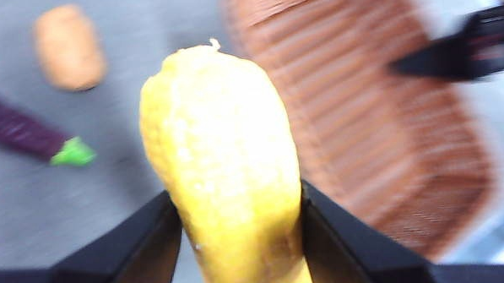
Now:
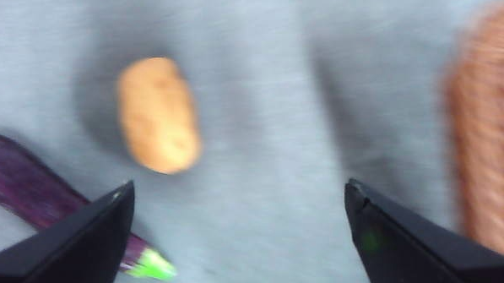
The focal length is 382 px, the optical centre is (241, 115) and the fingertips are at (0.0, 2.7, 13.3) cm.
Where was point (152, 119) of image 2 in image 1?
[62, 43]
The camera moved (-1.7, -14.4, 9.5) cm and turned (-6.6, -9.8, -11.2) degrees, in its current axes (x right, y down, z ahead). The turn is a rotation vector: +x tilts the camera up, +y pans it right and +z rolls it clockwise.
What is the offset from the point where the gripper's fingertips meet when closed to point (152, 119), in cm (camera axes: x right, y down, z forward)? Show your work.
In image 1: (62, 43)
Lens distortion: small
With the camera's turn undone = (62, 43) rotated by (6.6, 9.8, 11.2) degrees = (152, -25)
Parallax in y = -25 - 119 = -144 px
Pixels from centre = -25 - 115 = -140 px
Depth = (focal length × move down - pixels from centre × move ahead) / parallax = (382 × (-14.4) - (-140) × 9.5) / (-144) = (-5500.8 - (-1330)) / (-144) = -4170.8 / (-144) = 29.0 cm
Right of the camera = (x - centre x) × depth / focal length = (152 - 241) × 29.0 / 382 = -6.8 cm
Down from the camera = (y - centre y) × depth / focal length = (119 - 115) × 29.0 / 382 = 0.3 cm
From the fingertips = (right, down, depth) - fingertips = (-6.8, 0.3, 29.0) - (0.0, 2.7, 13.3) = (-6.8, -2.4, 15.7) cm
If I closed now, would that point be between the fingertips? no
